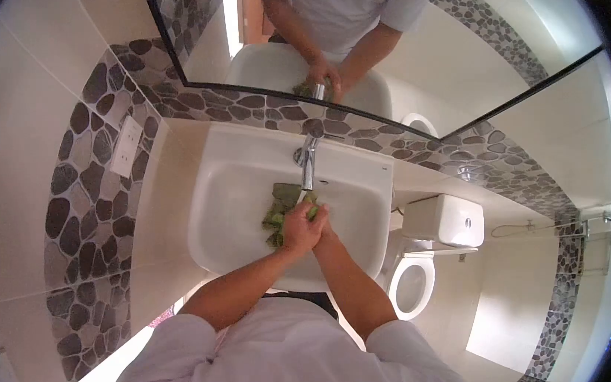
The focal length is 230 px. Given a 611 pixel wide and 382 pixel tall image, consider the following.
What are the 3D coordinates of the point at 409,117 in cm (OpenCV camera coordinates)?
(66.5, -46.6, 127.6)

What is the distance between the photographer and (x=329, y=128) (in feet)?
1.64

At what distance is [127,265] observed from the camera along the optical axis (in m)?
0.39

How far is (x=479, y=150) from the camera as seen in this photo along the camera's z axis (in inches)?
17.49

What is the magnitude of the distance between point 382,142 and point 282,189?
0.931 feet

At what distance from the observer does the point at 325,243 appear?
488mm

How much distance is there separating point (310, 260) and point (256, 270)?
0.12 metres

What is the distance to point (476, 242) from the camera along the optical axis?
843mm

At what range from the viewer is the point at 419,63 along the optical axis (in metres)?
1.47

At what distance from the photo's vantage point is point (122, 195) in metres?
0.37

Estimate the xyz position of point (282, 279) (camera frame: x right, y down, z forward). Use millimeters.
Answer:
(-46, 181, 441)

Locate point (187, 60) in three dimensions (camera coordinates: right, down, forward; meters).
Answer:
(-0.342, -0.394, 0.527)

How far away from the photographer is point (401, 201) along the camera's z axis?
1.30m

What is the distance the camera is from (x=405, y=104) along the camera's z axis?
1798mm

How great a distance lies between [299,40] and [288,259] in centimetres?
58.1

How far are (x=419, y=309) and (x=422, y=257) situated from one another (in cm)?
31.4

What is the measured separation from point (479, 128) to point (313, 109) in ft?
1.16
